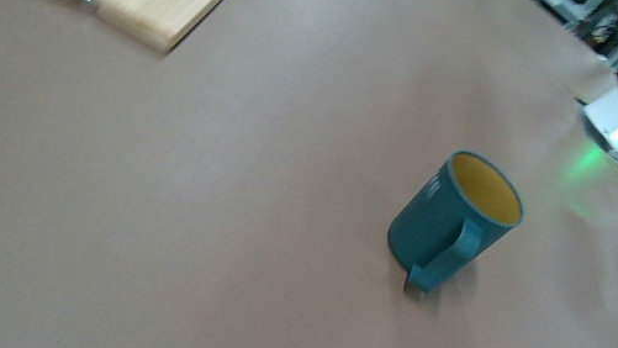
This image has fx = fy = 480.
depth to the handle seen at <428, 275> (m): 0.39
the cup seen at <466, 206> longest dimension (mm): 117
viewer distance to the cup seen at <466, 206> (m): 0.36
